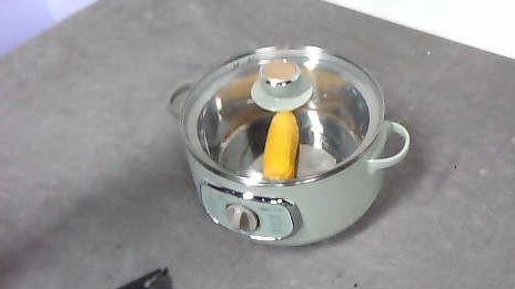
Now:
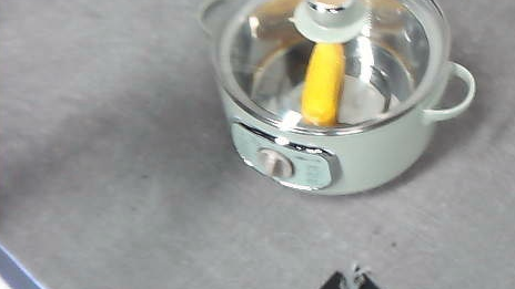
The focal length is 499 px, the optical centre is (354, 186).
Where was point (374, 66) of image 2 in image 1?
[324, 134]
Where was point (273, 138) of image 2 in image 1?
[239, 194]
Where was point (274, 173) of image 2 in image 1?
[241, 226]
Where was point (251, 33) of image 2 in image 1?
[215, 112]
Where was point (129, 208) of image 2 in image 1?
[105, 277]
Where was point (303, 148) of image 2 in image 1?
[266, 200]
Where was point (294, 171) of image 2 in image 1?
[259, 222]
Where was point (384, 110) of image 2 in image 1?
[335, 165]
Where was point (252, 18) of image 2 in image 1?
[215, 99]
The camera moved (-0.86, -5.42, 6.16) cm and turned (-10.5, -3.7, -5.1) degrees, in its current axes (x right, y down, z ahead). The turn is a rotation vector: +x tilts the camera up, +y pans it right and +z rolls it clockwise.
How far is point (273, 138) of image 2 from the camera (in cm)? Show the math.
Same point in image 1: (239, 194)
Lens distortion: small
Without the rotation = (239, 194) rotated by (10.5, 3.7, 5.1) degrees = (275, 93)
Shift in y = 93 − 138 = -45 px
Pixels from centre = 93 − 186 = -93 px
Depth = (focal length × move down − pixels from centre × move ahead) ÷ shift = (499 × (-5.42) − (-93) × 6.16) ÷ (-45) = (-2704.58 − (-572.88)) ÷ (-45) = -2131.7 ÷ (-45) = 47.4 cm
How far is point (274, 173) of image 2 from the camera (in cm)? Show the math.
Same point in image 1: (241, 226)
Lens distortion: small
Without the rotation = (241, 226) rotated by (10.5, 3.7, 5.1) degrees = (275, 126)
Shift in y = 126 − 173 = -47 px
Pixels from centre = 126 − 186 = -60 px
Depth = (focal length × move down − pixels from centre × move ahead) ÷ shift = (499 × (-5.42) − (-60) × 6.16) ÷ (-47) = (-2704.58 − (-369.6)) ÷ (-47) = -2334.98 ÷ (-47) = 49.7 cm
